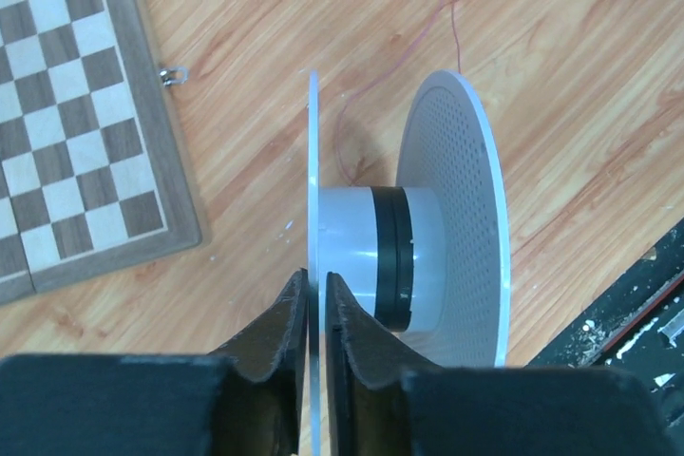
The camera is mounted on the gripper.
### Is the chessboard at pixel (51, 201) leftward or rightward of the gripper? Reply in plain English.
Going by the photo, left.

### What's the spacing between the jaw tips and the spool at pixel (412, 237)? (Unit: inches) Reply in plain English.
2.8 inches.

### Tell me whether the jaws would still fall short of the chessboard at pixel (51, 201) once pushed 3 inches along their axis. (Y/N)
Y

